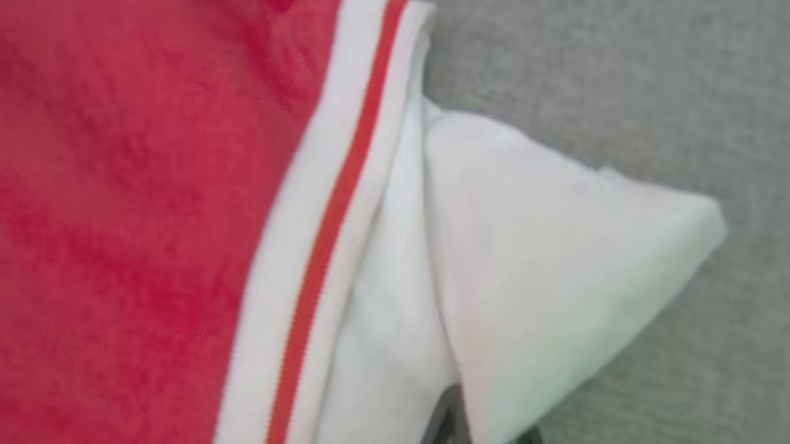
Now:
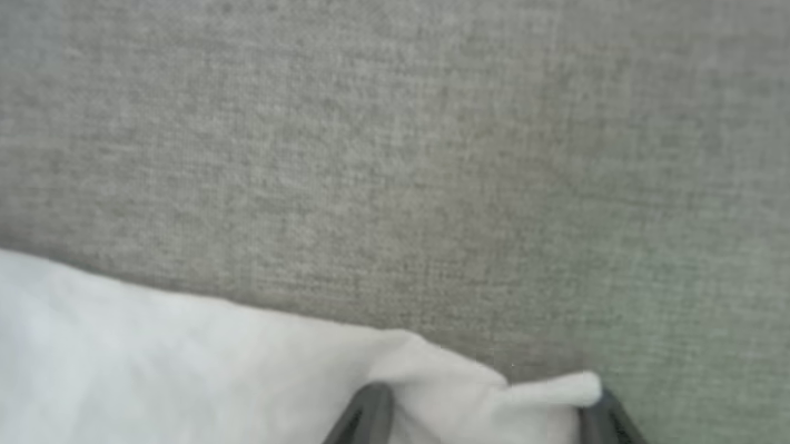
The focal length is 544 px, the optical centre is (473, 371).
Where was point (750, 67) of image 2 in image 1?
[751, 51]
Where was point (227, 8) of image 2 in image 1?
out of view
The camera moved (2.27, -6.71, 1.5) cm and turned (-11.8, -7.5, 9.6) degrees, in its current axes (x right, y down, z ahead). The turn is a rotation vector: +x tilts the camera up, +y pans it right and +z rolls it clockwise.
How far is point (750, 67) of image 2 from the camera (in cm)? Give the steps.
In image 1: (751, 51)
Lens distortion: too large to triangulate
Estimated depth ≈ 9.1 cm
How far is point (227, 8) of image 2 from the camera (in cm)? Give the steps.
In image 1: out of view, so can't triangulate
Estimated depth ≈ 8.4 cm
